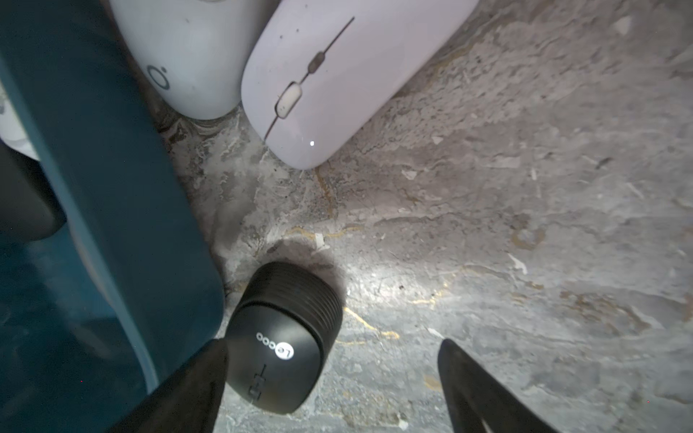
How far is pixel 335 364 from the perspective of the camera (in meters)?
0.157

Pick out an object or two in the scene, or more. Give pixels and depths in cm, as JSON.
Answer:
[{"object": "rounded pale mouse", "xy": [188, 56], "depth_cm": 10.5}, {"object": "flat lilac mouse", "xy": [336, 82], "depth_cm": 10.0}]

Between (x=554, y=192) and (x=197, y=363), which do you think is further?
(x=554, y=192)

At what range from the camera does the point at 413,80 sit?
0.378ft

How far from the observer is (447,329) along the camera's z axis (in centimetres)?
13.7

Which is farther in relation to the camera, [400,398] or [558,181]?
[400,398]

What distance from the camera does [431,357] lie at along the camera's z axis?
0.468 feet

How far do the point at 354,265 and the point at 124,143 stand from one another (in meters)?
0.126

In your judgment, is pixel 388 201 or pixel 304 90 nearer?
pixel 304 90

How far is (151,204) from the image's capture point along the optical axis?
0.115 metres

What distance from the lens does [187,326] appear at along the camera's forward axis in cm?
11.4

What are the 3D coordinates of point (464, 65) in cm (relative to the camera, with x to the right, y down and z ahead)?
(6.0, -6.3, 11.0)

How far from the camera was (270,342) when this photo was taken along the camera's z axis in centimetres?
12.5

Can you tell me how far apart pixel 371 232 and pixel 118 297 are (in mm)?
111

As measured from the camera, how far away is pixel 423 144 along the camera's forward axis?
12.0 centimetres

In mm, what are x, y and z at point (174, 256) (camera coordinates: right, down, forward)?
(-78, 20, 119)

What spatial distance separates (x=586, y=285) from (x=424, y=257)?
7.7cm

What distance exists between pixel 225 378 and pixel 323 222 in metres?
0.080
